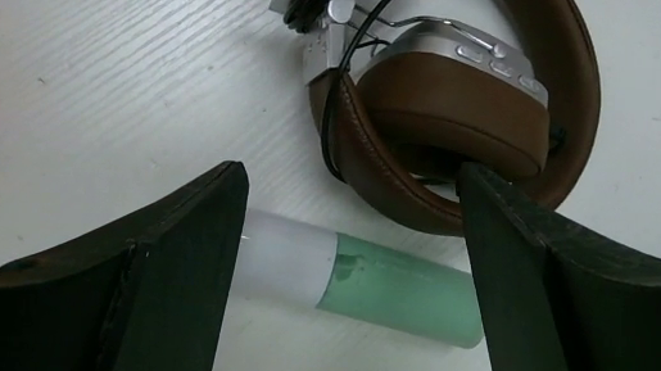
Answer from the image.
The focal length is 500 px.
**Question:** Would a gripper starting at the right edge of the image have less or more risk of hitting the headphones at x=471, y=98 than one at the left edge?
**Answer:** More.

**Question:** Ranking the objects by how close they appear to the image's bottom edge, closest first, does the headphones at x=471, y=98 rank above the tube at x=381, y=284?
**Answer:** No.

